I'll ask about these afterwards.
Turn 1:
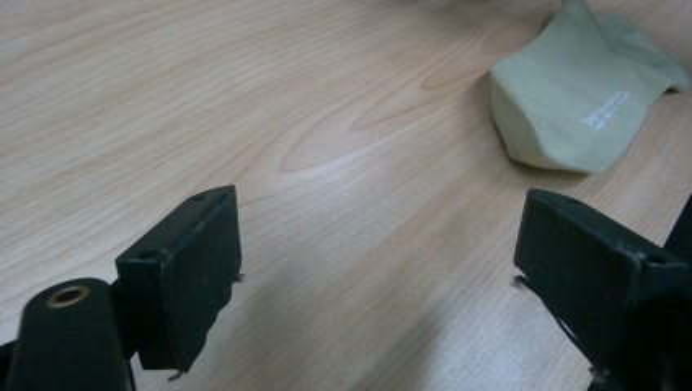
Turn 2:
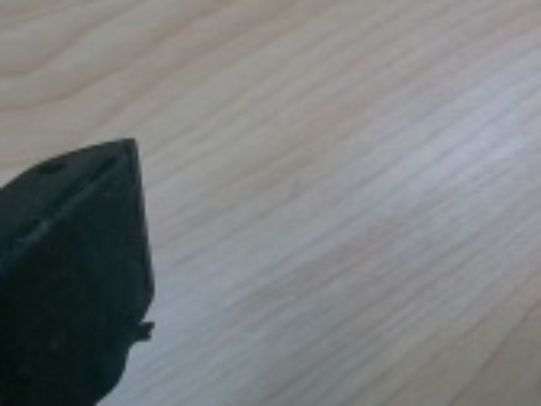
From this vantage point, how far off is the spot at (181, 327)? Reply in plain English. About 5.3 inches from the camera.
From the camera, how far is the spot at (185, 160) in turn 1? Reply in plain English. Roughly 5.3 inches from the viewpoint.
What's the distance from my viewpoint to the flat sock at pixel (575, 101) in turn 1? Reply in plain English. It's roughly 7.6 inches from the lens.
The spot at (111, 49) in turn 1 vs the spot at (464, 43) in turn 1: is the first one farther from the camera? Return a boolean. False
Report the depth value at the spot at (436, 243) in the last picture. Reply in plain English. About 5.4 inches from the camera.
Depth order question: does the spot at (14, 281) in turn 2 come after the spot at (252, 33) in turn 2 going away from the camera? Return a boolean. False
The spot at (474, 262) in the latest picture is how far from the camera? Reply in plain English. Looks like 5.3 inches.
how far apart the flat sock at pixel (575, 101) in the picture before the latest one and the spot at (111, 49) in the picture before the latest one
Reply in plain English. I get 9.4 inches.
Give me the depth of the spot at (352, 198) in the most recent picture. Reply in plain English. Looks like 5.7 inches.
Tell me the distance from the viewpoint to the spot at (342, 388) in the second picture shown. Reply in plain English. It's 4.9 inches away.
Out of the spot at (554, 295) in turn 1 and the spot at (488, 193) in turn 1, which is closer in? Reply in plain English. The spot at (554, 295) in turn 1 is the nearer one.
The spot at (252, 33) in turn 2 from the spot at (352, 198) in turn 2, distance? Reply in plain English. Looks like 2.1 inches.
